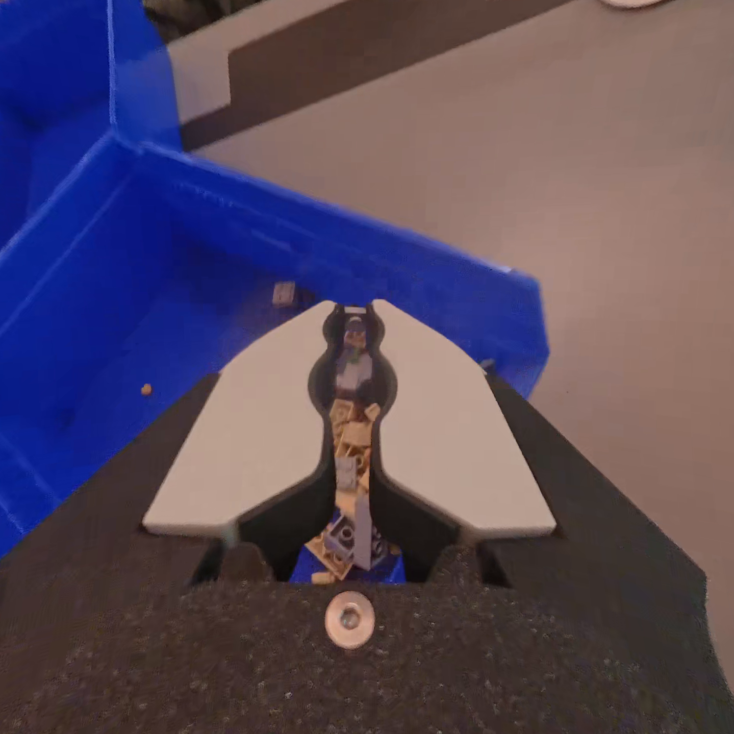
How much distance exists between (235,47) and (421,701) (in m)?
0.554

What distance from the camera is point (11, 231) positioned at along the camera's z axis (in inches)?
15.43

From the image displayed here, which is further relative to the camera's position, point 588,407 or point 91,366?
point 91,366

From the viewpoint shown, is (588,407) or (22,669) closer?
(22,669)

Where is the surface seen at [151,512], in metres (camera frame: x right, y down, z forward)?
(-0.034, 0.022, 0.065)

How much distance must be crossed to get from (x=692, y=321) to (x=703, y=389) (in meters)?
0.038

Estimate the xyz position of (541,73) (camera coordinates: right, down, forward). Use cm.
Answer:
(13.5, -22.9, 30.4)

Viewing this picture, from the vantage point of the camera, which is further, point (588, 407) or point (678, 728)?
point (588, 407)

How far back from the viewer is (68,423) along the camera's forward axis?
12.29 inches

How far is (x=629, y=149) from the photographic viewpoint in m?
0.266

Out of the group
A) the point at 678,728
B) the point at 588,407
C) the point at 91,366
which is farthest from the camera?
the point at 91,366

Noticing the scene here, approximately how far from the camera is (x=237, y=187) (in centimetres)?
21.5

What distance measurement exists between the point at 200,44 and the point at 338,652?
588mm

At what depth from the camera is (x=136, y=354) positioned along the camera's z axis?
31.6 cm

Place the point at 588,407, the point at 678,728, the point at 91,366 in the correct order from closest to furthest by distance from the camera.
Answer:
the point at 678,728
the point at 588,407
the point at 91,366

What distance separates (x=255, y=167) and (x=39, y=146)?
31.0cm

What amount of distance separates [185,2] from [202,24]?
0.257 meters

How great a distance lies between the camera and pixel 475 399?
8.9cm

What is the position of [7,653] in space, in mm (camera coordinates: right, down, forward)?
(-43, 33, 51)

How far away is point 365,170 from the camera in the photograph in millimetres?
319

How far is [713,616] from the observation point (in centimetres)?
19.1

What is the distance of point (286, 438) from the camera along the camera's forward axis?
0.079m

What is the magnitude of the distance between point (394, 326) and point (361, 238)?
0.095 metres
